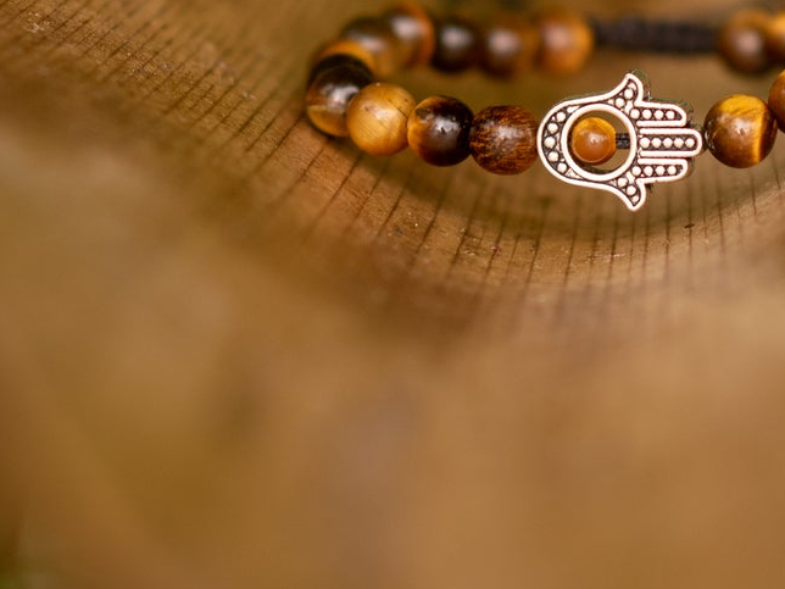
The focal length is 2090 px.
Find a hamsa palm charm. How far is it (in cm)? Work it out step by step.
Pixel: (633, 123)
Opposite edges: (538, 140), (701, 143)
Span in pixels = sqrt((701 - 538)^2 + (143 - 140)^2) = 163 px
Physical span ≈ 1.7 cm
Distance from the camera = focal length * physical span / span in pixels = 2090 * 1.7 / 163 = 21.8 cm
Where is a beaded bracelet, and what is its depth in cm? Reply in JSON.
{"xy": [627, 111], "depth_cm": 22.3}
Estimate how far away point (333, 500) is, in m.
0.170
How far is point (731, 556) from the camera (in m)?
0.166
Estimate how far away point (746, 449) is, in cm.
17.1
